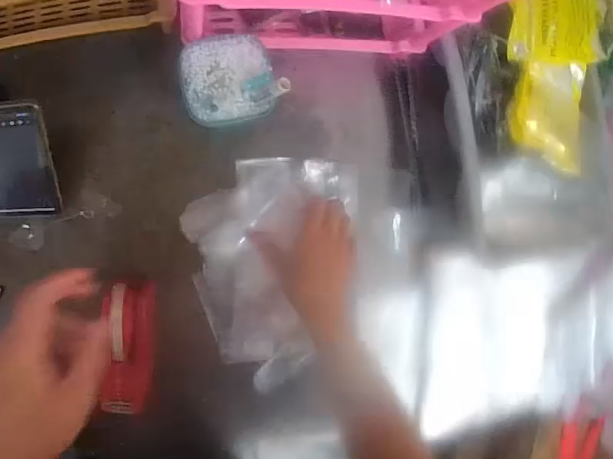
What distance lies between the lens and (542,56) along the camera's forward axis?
1.792ft

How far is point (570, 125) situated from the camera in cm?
59.2

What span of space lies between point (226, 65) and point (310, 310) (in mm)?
310

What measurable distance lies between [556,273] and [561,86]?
265 mm

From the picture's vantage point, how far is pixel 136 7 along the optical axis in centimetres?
53.1

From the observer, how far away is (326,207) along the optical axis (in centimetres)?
58.8

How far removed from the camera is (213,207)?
0.574 meters

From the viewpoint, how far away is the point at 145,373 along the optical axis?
55.6cm

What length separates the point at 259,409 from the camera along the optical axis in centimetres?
56.9

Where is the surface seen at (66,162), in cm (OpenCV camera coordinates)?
(-29.9, -9.2, 54.5)

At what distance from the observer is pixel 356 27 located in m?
0.601

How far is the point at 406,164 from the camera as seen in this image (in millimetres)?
624

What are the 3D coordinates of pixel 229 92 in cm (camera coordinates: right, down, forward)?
(-7.8, -14.9, 49.3)

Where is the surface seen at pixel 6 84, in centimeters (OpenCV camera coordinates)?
(-38.0, -20.6, 51.5)
